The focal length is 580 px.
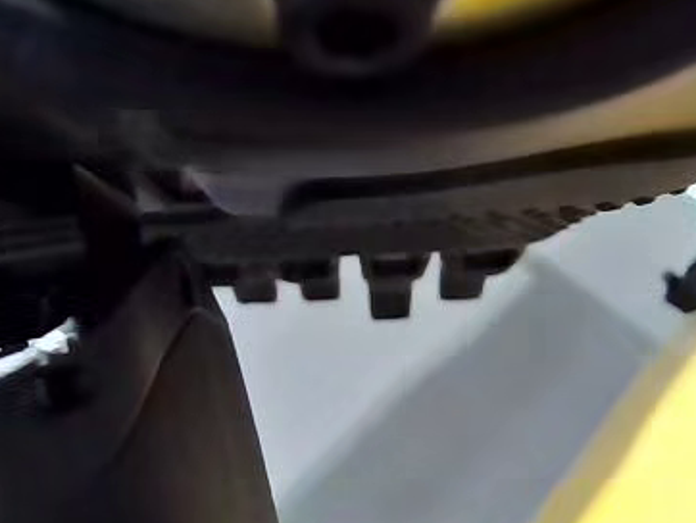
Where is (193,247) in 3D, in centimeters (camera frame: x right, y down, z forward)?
(-2.1, -0.2, 7.7)

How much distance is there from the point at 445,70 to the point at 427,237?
0.03 meters

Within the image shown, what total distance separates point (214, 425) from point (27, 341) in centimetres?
2.6

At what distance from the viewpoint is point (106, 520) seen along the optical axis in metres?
0.06

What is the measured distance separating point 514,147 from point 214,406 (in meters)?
0.05

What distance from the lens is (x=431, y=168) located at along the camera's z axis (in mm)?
67

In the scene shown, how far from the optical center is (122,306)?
0.203 ft

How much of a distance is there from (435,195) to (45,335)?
0.157 feet

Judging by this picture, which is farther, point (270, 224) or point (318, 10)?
point (270, 224)

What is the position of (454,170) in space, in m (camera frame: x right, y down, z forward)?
(0.012, -0.010, 0.071)

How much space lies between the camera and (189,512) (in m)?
0.07

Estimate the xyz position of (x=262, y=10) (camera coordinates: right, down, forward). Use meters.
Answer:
(-0.008, -0.023, 0.057)

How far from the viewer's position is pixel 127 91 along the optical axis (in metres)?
0.06

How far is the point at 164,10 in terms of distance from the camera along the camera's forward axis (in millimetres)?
56

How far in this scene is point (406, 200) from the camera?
74 millimetres

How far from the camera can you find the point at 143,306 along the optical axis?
65 mm

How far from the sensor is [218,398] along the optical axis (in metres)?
0.07

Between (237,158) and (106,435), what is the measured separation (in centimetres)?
3.2

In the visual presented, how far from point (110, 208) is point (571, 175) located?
5.4 centimetres
